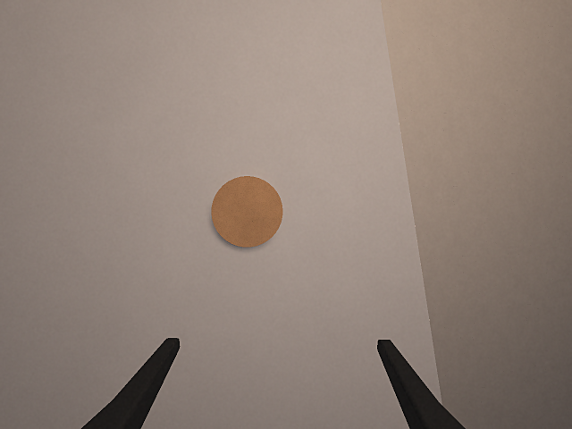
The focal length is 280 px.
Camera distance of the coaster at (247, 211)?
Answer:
40.3 cm
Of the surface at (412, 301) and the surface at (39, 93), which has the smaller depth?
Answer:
the surface at (39, 93)
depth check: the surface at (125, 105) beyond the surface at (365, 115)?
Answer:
no
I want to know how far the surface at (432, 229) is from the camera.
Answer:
124.7 cm
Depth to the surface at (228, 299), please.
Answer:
40.6 cm
